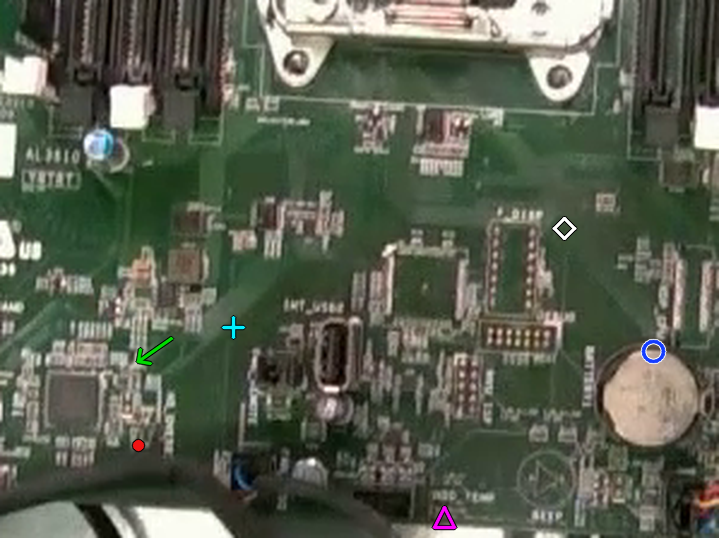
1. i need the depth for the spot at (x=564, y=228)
~7.9 inches
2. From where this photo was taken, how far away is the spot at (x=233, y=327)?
~8.2 inches
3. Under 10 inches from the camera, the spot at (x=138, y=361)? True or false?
True
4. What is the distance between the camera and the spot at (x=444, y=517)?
~7.9 inches
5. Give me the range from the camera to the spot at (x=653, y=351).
~7.6 inches
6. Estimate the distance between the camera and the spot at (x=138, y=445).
~8.3 inches
